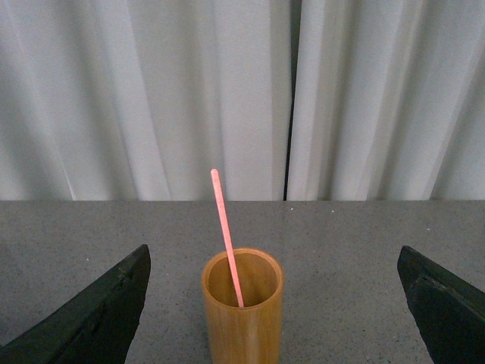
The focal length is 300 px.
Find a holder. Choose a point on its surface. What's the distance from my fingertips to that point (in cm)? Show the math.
Where the fingertips would meet: at (266, 253), depth ≈ 10.0 cm
Holder: at (242, 310), depth ≈ 25.7 cm
Forward = object depth − fingertip depth = 25.7 − 10.0 = 15.7 cm
Right of the fingertips ≈ -0.8 cm
Down from the fingertips ≈ 8.4 cm
Distance = √(forward² + right² + down²) = √(15.7² + (-0.8)² + 8.4²) = 17.8 cm
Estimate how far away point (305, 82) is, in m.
0.517
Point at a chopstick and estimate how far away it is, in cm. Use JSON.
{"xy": [225, 236], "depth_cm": 31.5}
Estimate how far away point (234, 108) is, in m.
0.541
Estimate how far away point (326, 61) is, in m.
0.501
